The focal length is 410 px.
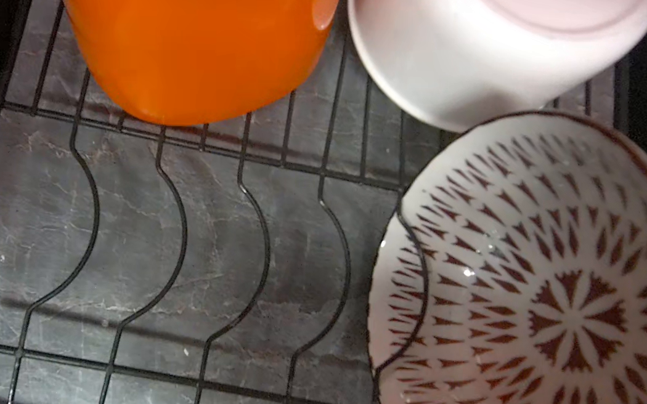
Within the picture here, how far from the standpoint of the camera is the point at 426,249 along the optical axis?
0.195 meters

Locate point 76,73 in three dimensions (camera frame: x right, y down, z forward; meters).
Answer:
(-0.118, -0.058, 0.182)

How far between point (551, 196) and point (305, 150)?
99mm

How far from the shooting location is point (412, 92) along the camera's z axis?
0.198 m

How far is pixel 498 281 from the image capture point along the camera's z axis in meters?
0.189

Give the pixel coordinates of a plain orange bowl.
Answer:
[194,0]

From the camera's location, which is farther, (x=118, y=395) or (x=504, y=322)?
(x=504, y=322)

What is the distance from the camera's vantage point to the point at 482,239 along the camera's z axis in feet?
0.622

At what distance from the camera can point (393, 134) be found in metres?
0.224

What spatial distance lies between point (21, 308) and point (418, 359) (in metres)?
0.173

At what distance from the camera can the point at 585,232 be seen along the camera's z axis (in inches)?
6.71

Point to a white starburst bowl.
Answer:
[542,320]

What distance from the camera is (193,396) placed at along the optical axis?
17.1 centimetres

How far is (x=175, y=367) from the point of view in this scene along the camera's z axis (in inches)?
6.72

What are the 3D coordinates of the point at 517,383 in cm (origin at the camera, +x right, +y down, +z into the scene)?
(7.0, 6.5, 17.3)

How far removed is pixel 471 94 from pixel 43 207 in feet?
0.621

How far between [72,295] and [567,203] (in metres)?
0.198
